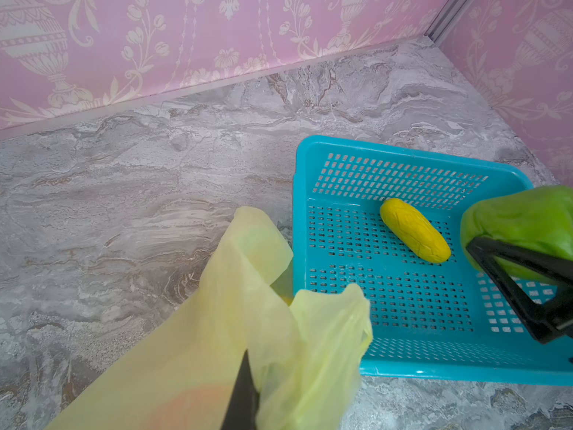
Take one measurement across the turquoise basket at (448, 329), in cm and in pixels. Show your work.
Physical size ≈ 27.1 cm
Opposite edges: (441, 378), (453, 156)
Apparent size = √((453 − 441)² + (378 − 156)²) = 222 px
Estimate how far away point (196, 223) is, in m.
0.379
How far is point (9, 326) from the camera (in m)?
0.300
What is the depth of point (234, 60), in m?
0.490
